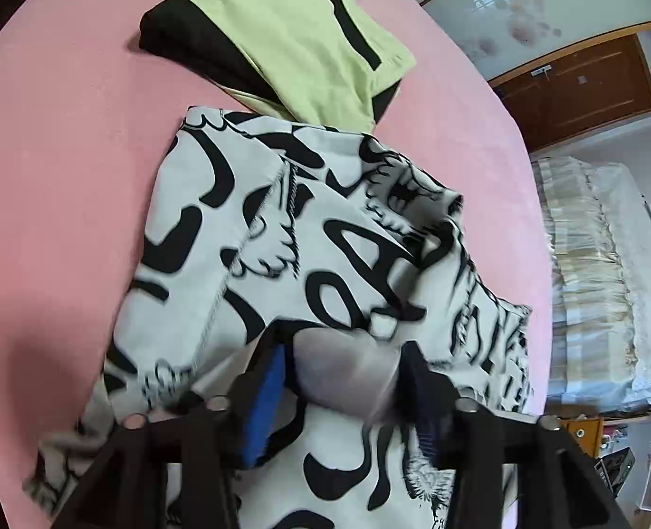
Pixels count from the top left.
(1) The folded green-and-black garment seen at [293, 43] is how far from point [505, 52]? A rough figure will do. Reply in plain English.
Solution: About 190 cm, straight-line.
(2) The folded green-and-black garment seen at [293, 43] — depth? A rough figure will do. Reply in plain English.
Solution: It's roughly 22 cm from the lens.
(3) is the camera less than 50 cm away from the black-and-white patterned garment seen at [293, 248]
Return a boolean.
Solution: True
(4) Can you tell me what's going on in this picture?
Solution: A black gripper is over a black-and-white patterned garment on a pink surface, with a folded green-and-black garment beyond it and a brown door in the background.
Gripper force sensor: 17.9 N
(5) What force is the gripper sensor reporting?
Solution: 17.9 N
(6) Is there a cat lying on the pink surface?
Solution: No
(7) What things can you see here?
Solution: Patterned garment, folded clothing, pink surface, gripper, brown door, pale ruffled fabric
